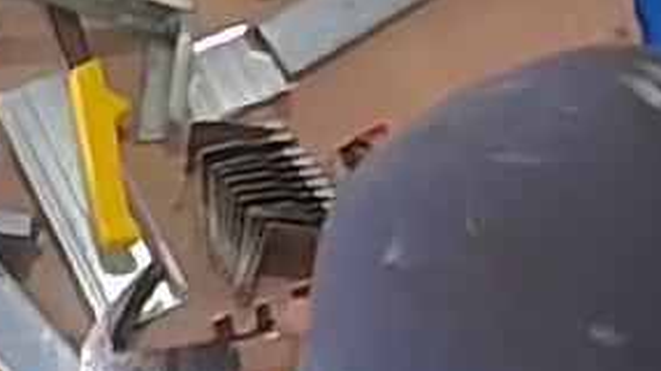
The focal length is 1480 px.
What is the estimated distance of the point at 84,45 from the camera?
798 mm

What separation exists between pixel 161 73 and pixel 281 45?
69 millimetres

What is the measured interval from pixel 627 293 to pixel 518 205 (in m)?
0.027

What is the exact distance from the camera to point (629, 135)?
1.060 ft

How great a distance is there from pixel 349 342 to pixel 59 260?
18.65 inches

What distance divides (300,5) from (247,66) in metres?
0.045

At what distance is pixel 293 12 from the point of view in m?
0.828

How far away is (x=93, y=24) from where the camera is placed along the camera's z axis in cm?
80.6

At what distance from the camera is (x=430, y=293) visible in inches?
12.31

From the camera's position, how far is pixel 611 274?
30.2cm

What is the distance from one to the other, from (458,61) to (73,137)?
0.220 m

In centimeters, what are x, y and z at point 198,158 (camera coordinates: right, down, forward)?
(-6.9, -1.4, 77.0)

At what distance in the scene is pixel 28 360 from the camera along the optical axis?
0.764 m

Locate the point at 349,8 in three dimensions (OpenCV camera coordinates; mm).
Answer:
(10, -100, 833)

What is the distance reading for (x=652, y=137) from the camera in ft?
1.062

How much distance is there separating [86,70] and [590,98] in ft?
1.585

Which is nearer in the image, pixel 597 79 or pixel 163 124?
pixel 597 79

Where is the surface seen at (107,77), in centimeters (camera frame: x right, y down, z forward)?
(-12.1, -5.9, 79.6)

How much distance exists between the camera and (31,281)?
0.776 m
